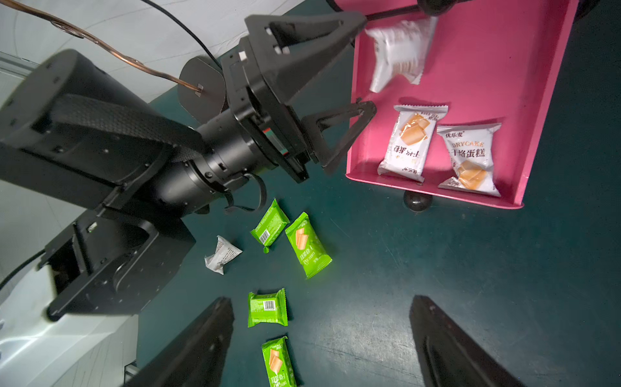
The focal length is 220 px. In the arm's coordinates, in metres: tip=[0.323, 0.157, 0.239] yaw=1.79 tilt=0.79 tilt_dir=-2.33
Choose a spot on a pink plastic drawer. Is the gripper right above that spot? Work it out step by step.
Pink plastic drawer: pixel (488, 66)
Going straight down, the gripper lands at: (401, 257)
Offset right in the image ~ 0.099 m
Offset up in the image ~ 0.179 m
Image right, in the arm's axes = (cos(yaw), sin(yaw)) = (cos(1.79), sin(1.79)) = (-0.217, 0.976)
Image up, in the arm's axes = (-sin(yaw), cos(yaw)) = (-0.976, -0.217)
Move = offset right * image right + offset up * image up = 0.099 * (-0.217, 0.976) + 0.179 * (-0.976, -0.217) = (-0.196, 0.058) m
New position = tip + move = (0.323, 0.157) + (-0.196, 0.058) = (0.127, 0.215) m
Length of the move = sqrt((-0.196)**2 + 0.058**2) = 0.204 m
Lined up (within 0.02 m)? 0.204 >= 0.02, so no
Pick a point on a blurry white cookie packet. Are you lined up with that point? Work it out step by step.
Blurry white cookie packet: pixel (396, 50)
Going straight down, the gripper lands at: (401, 257)
Offset right in the image ~ 0.025 m (measured parallel to the ground, though from here the point appears left of the landing spot)
Offset up in the image ~ 0.184 m
Image right, in the arm's axes = (cos(yaw), sin(yaw)) = (cos(1.79), sin(1.79)) = (-0.217, 0.976)
Image up, in the arm's axes = (-sin(yaw), cos(yaw)) = (-0.976, -0.217)
Move = offset right * image right + offset up * image up = 0.025 * (-0.217, 0.976) + 0.184 * (-0.976, -0.217) = (-0.185, -0.016) m
New position = tip + move = (0.323, 0.157) + (-0.185, -0.016) = (0.138, 0.141) m
Length of the move = sqrt((-0.185)**2 + (-0.016)**2) = 0.186 m
Lined up (within 0.02 m)? 0.186 >= 0.02, so no
